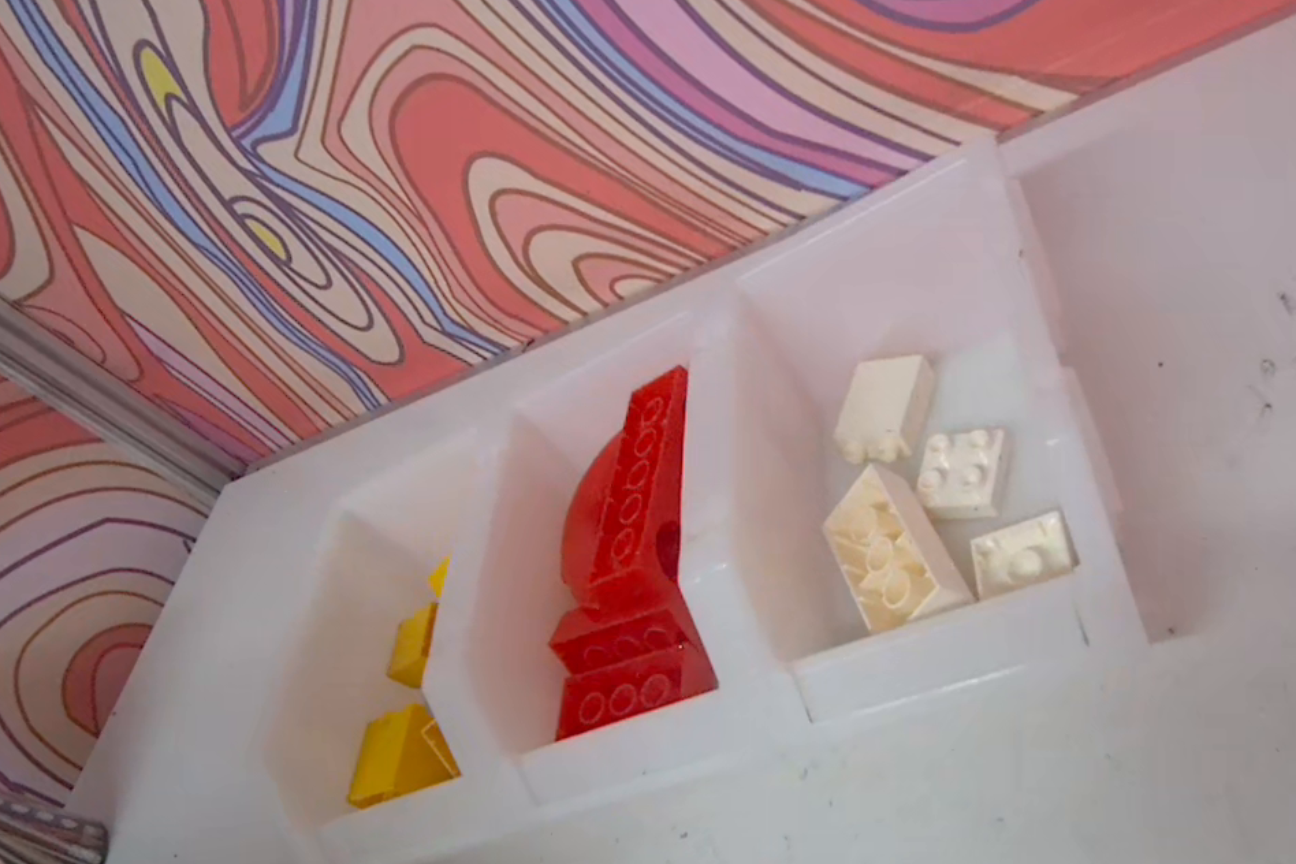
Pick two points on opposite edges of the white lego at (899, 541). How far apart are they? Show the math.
True size ≈ 3.7 cm
Opposite edges: (841, 569), (931, 527)
Size in pixels = √((931 − 841)² + (569 − 527)²) = 99 px
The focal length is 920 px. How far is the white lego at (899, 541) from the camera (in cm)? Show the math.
Distance = focal length × true size / size in pixels = 920 × 3.7 / 99 = 34.4 cm
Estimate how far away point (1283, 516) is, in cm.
28.7
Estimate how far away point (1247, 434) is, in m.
0.31
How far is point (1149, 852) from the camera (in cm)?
26.2
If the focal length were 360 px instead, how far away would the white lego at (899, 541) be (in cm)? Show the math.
Distance = focal length × true size / size in pixels = 360 × 3.7 / 99 = 13.5 cm
